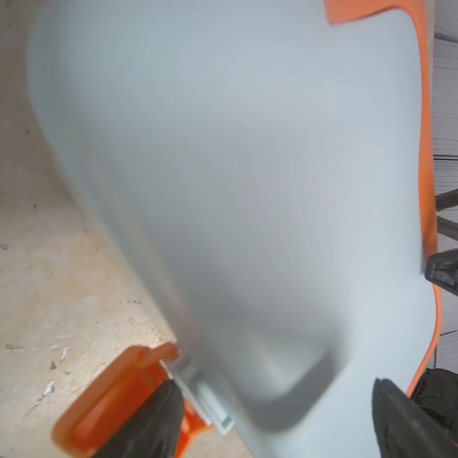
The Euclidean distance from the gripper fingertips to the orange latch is 6.1 centimetres.
